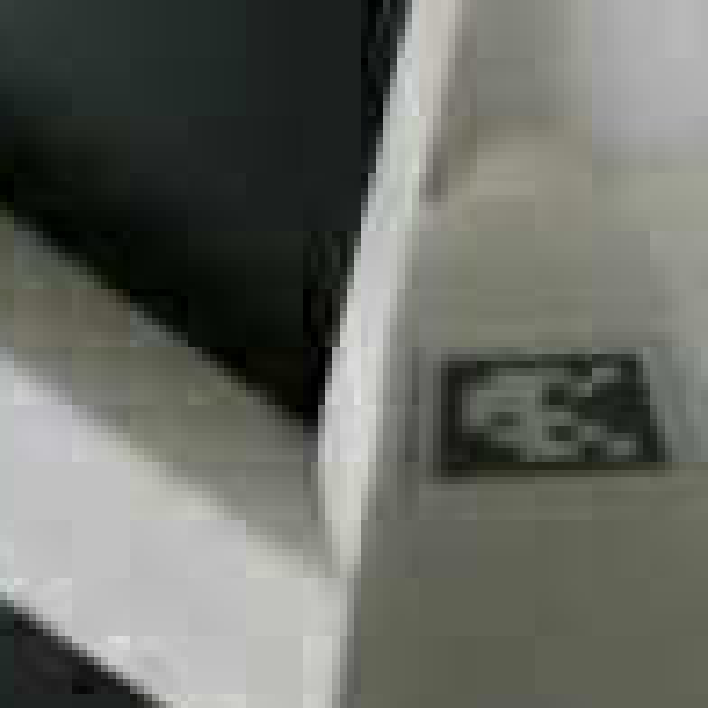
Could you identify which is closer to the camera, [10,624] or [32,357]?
[32,357]

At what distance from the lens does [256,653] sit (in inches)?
6.60

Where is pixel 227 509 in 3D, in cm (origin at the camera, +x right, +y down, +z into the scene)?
(-1.8, 1.3, 16.6)

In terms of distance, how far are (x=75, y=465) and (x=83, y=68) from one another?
0.04m

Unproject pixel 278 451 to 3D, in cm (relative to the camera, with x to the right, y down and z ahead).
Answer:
(-1.2, 0.9, 17.9)

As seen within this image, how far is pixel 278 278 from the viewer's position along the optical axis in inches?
7.51

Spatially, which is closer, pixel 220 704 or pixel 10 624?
pixel 220 704

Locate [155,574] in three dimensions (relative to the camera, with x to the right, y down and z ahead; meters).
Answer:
(-0.028, 0.018, 0.168)

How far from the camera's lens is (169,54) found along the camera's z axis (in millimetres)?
188

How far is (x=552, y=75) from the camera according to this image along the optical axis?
0.580ft

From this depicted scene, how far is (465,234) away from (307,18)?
0.196 ft

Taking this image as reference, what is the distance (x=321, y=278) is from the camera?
0.623ft

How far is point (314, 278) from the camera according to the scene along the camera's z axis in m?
0.19

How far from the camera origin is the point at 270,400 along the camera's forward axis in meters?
0.19

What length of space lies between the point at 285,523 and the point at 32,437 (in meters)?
0.04

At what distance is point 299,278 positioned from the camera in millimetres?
190

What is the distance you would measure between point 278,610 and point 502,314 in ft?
0.20

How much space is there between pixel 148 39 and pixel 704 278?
9.1 centimetres

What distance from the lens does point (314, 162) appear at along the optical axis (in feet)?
0.61

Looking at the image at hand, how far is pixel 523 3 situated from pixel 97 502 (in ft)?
0.25
